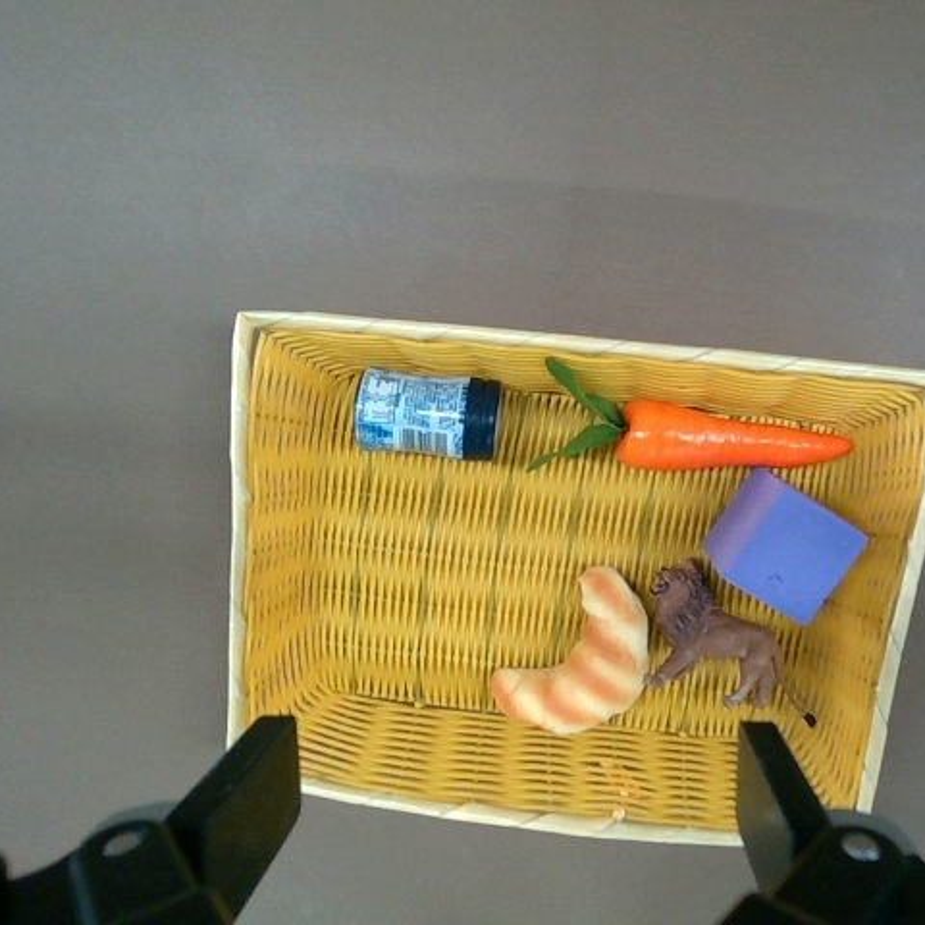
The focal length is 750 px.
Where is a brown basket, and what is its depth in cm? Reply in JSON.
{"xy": [397, 577], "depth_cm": 47.9}
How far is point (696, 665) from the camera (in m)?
0.480
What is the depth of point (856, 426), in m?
0.450
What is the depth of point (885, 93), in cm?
42.7
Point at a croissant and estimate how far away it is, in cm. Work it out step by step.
Pixel: (563, 698)
Edges: (531, 724), (640, 601)
Apparent size = √((640 - 531)² + (724 - 601)²) = 164 px
Physical size ≈ 10.5 cm
Depth = focal length · physical size / apparent size = 750 · 10.5 / 164 = 48.0 cm
